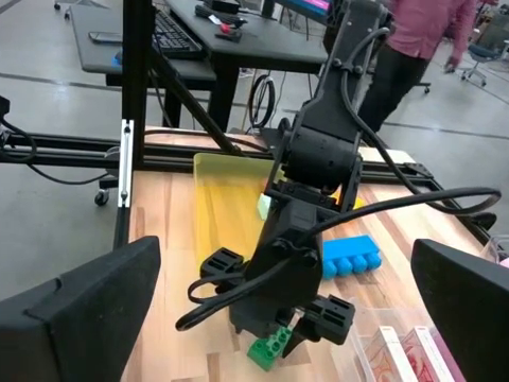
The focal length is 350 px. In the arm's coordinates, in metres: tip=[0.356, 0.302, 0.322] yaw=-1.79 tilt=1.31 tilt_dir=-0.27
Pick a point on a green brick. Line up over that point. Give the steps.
Green brick: at (271, 347)
Spot straight below the gripper: below the image
Error right in the image ≈ 0.071 m
Error up in the image ≈ 0.153 m
Image right, in the arm's axes = (cos(yaw), sin(yaw)) = (cos(-1.79), sin(-1.79)) = (-0.217, -0.976)
Image up, in the arm's axes = (-sin(yaw), cos(yaw)) = (0.976, -0.217)
Move = error right · image right + error up · image up = 0.071 · (-0.217, -0.976) + 0.153 · (0.976, -0.217) = (0.134, -0.102) m
Goal = tip + move = (0.356, 0.302) + (0.134, -0.102) = (0.490, 0.200) m
Length of the move = √(0.134² + (-0.102)²) = 0.168 m
Lined up before the move (within 0.02 m)? 0.168 ≥ 0.02, so no
